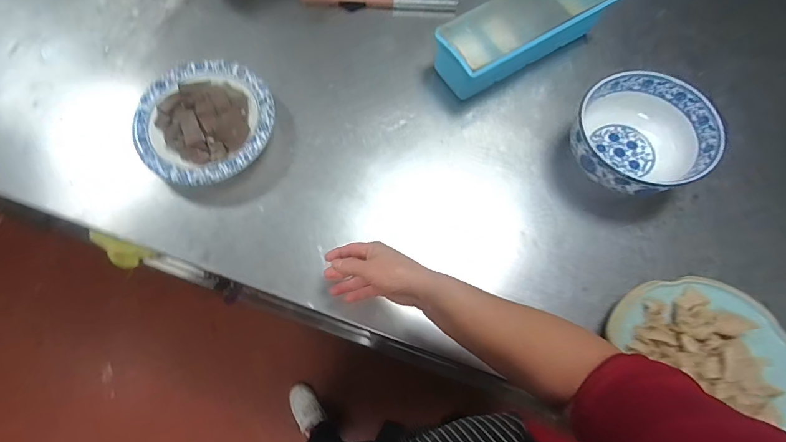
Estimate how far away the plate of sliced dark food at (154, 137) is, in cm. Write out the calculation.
Edges: (132, 123), (274, 123)
True span: about 22.3 cm
Span in the image = 274 - 132 = 142 px
Focal length: about 380 px
Depth = focal length * true span / span in the image = 380 * 22.3 / 142 = 59.7 cm
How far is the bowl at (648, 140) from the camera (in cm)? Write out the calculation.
Edges: (570, 132), (725, 132)
True span: about 21.7 cm
Span in the image = 725 - 570 = 155 px
Depth = focal length * true span / span in the image = 380 * 21.7 / 155 = 53.2 cm
